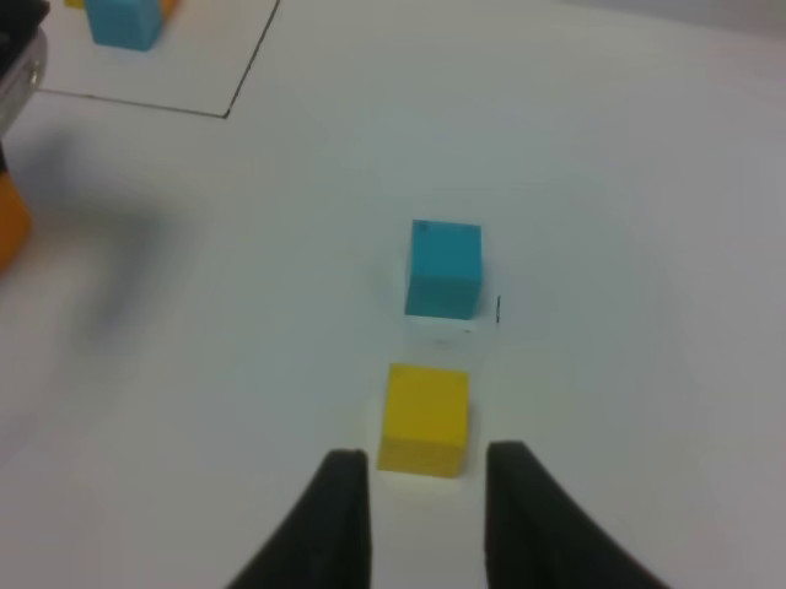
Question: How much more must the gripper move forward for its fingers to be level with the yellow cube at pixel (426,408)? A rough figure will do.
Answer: About 21 cm, forward only.

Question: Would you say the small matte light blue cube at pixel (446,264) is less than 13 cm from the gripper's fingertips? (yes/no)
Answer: no

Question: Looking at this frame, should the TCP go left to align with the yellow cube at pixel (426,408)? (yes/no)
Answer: no

